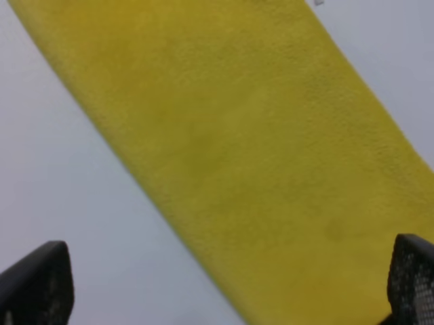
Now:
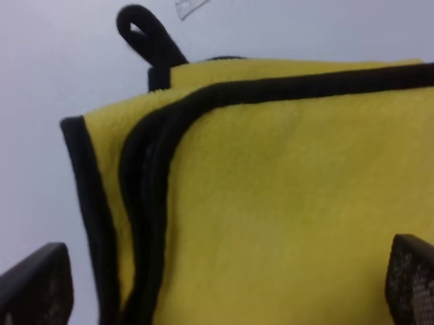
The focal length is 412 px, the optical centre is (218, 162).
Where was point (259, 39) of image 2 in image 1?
out of view
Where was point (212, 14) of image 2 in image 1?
out of view
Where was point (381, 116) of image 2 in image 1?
out of view
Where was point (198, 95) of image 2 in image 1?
out of view
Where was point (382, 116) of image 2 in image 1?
out of view
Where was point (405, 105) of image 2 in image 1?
out of view
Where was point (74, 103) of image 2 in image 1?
out of view
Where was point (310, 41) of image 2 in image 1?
out of view
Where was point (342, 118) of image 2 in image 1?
out of view
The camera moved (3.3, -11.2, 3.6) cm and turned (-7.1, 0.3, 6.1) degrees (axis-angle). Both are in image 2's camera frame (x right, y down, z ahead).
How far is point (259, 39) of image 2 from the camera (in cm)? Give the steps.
Same point in image 1: out of view, so can't triangulate
Depth ≈ 20.0 cm
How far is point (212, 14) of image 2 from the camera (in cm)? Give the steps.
Same point in image 1: out of view, so can't triangulate
Depth ≈ 19.8 cm
